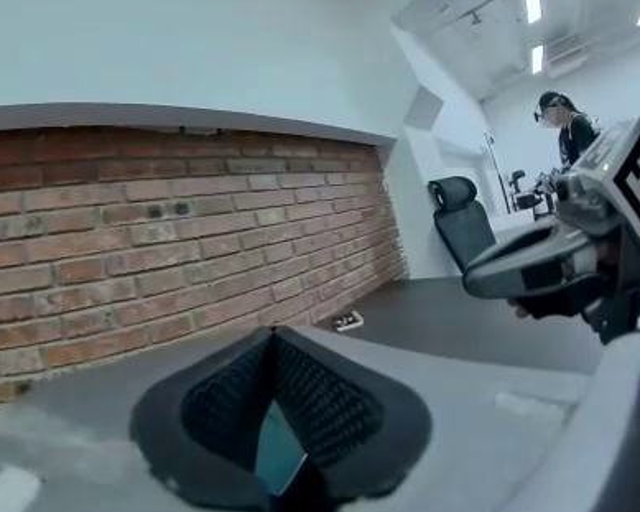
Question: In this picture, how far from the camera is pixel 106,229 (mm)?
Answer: 431 mm

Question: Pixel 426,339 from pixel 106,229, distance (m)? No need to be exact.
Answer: 0.81 m

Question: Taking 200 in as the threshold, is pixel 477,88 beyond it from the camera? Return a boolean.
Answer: false

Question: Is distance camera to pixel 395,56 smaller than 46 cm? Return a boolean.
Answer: false

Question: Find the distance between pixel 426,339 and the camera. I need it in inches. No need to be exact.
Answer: 25 in

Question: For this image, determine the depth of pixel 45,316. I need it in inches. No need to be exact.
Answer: 13 in

